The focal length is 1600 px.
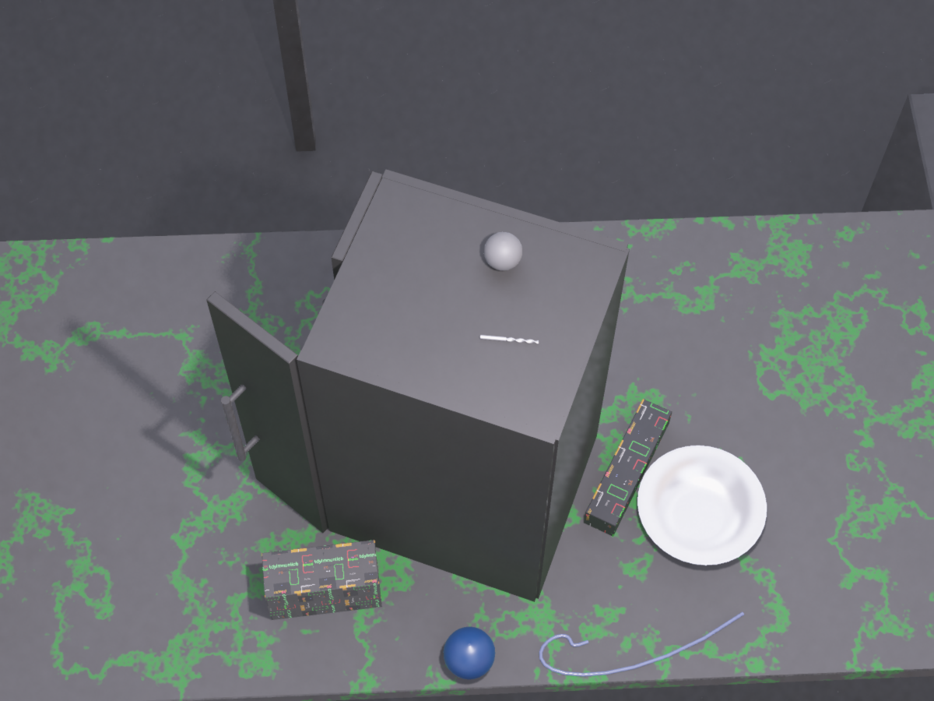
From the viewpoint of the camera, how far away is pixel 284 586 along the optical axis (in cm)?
204.3

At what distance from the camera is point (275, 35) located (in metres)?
3.766

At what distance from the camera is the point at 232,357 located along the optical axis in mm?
1866

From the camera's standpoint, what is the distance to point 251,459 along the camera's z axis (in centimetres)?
215.0

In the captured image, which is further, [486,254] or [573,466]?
[573,466]

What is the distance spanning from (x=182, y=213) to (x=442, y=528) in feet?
5.608

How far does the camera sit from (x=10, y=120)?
364.7cm

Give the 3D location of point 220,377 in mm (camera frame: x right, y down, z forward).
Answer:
(-351, 38, 2284)

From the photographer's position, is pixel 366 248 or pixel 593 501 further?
pixel 593 501

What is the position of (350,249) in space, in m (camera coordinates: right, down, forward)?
(-0.131, -0.113, 1.804)

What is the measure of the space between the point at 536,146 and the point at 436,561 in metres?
1.677

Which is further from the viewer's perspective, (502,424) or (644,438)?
(644,438)

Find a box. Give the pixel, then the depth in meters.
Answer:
[321, 579], 2.047 meters

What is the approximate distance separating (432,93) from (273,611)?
6.111 ft

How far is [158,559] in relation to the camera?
2153 mm

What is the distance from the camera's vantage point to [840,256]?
93.82 inches

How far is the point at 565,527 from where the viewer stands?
7.142 ft

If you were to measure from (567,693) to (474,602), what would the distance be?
967 millimetres
